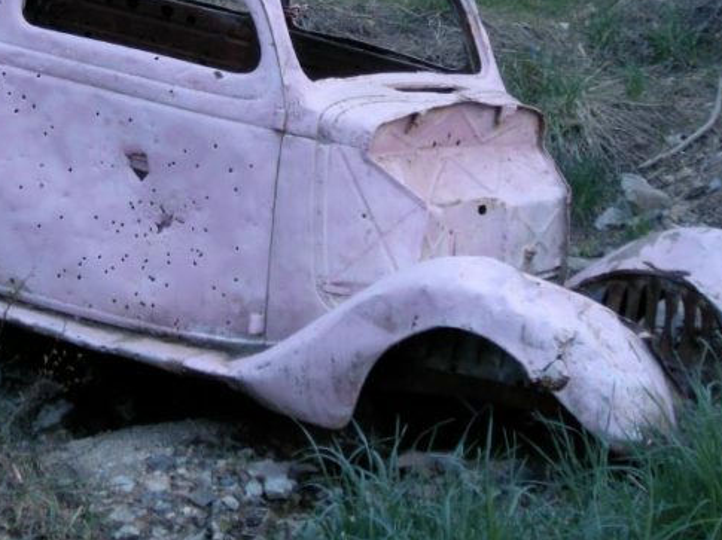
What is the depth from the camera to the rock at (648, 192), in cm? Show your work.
Edges: (621, 174), (669, 208)
True size parallel to the image plane ≈ 25.4 cm
Apparent size = √((669 − 621)² + (208 − 174)²) = 59 px
Focal length ≈ 1700 px
Depth = focal length × true size ÷ apparent size = 1700 × 25.4 ÷ 59 = 731.9 cm
